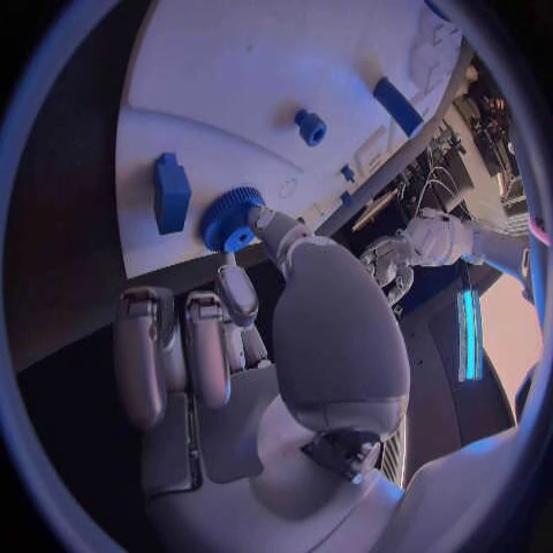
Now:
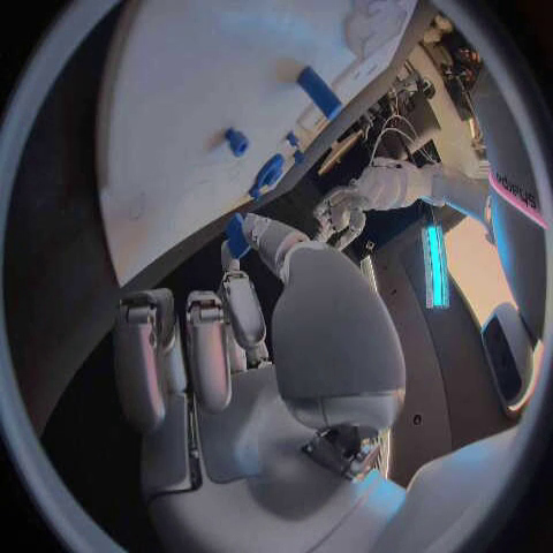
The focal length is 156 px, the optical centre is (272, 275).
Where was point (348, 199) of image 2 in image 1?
[395, 251]
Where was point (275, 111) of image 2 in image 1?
[346, 120]
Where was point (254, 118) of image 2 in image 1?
[328, 113]
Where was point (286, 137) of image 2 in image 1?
[341, 170]
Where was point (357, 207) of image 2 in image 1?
[405, 261]
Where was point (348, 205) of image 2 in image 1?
[394, 258]
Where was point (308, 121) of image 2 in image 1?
[365, 156]
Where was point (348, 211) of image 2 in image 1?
[394, 264]
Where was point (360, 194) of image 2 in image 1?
[408, 245]
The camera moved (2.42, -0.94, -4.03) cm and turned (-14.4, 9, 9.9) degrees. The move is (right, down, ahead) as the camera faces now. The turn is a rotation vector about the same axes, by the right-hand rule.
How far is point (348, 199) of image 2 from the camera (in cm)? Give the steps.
Same point in image 1: (395, 251)
Lens distortion: too large to triangulate
Estimated depth ≈ 31.1 cm
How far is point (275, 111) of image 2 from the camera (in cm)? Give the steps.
Same point in image 1: (346, 120)
Lens distortion: too large to triangulate
Estimated depth ≈ 11.2 cm
